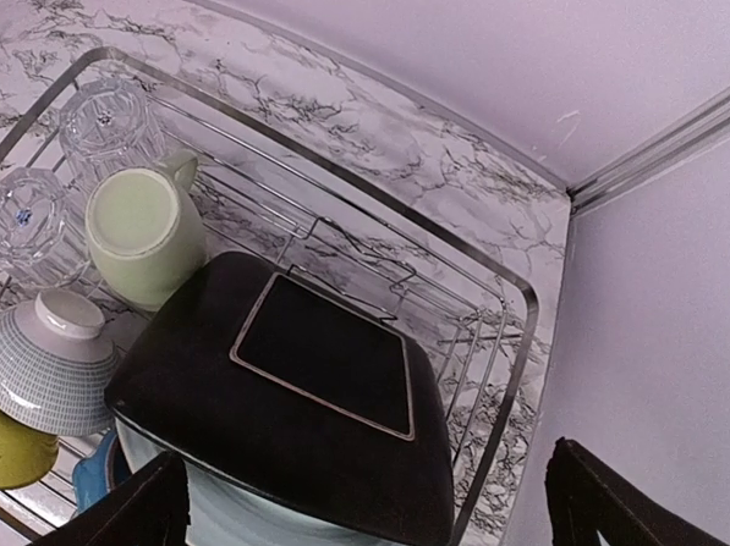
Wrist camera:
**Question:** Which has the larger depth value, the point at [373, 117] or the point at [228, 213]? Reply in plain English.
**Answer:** Given the point at [373, 117] and the point at [228, 213], the farther one from the lens is the point at [373, 117].

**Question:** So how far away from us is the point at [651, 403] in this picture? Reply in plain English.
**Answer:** The point at [651, 403] appears at a camera distance of 31.8 cm.

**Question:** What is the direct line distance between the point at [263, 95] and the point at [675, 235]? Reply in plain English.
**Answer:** The distance separating the point at [263, 95] and the point at [675, 235] is roughly 46.5 cm.

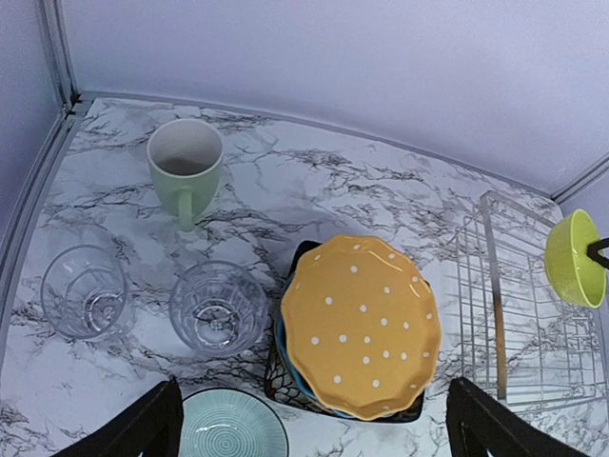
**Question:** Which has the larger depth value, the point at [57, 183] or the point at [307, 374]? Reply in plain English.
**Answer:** Given the point at [57, 183] and the point at [307, 374], the farther one from the lens is the point at [57, 183].

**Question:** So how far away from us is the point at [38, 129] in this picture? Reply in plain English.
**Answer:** The point at [38, 129] appears at a camera distance of 36.6 cm.

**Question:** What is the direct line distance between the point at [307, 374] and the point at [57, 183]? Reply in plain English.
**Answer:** The distance separating the point at [307, 374] and the point at [57, 183] is roughly 39.2 cm.

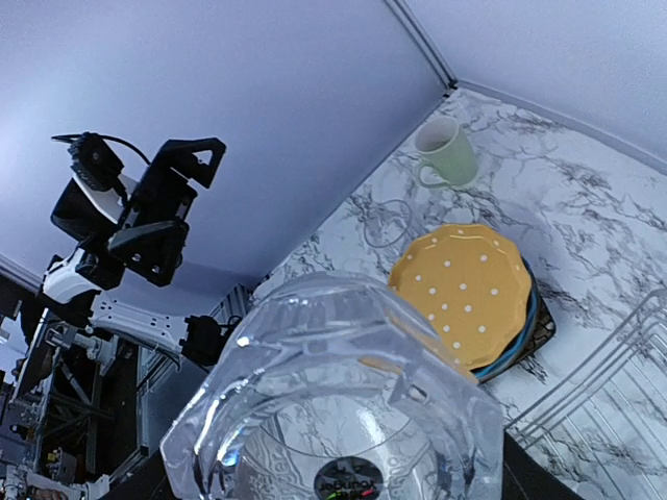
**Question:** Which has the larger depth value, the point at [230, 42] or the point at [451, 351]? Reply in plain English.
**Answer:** Given the point at [230, 42] and the point at [451, 351], the farther one from the lens is the point at [230, 42].

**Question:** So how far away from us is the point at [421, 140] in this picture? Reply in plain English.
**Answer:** The point at [421, 140] appears at a camera distance of 55.6 cm.

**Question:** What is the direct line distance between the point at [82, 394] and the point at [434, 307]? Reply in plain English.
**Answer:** The distance separating the point at [82, 394] and the point at [434, 307] is roughly 375.0 cm.

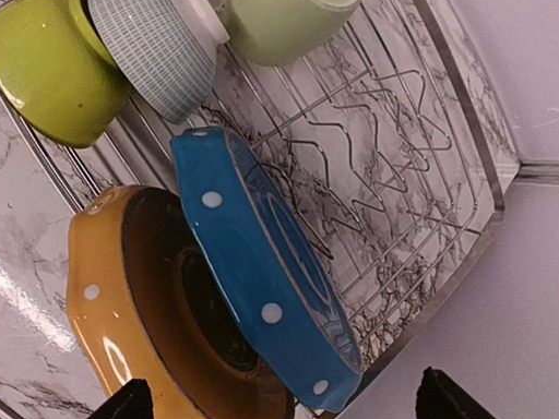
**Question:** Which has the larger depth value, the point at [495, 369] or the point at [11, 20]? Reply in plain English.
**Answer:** Given the point at [495, 369] and the point at [11, 20], the farther one from the lens is the point at [495, 369].

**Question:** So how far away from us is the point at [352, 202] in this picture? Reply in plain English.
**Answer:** The point at [352, 202] appears at a camera distance of 38.6 cm.

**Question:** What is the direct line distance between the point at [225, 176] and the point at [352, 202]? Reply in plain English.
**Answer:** The distance separating the point at [225, 176] and the point at [352, 202] is roughly 24.7 cm.

